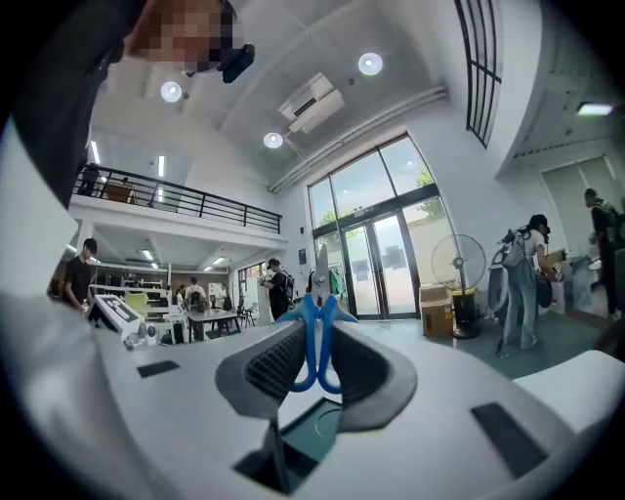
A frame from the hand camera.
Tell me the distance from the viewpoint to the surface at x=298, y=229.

15.9 feet

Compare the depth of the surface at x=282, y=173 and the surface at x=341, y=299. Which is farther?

the surface at x=282, y=173

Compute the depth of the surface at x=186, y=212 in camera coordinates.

9.6 feet

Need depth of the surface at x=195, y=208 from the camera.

10.3 feet

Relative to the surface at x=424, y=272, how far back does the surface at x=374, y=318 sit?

1.9 feet

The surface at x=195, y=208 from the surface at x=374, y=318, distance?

17.7 feet

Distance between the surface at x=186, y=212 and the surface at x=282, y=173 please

12.6 feet

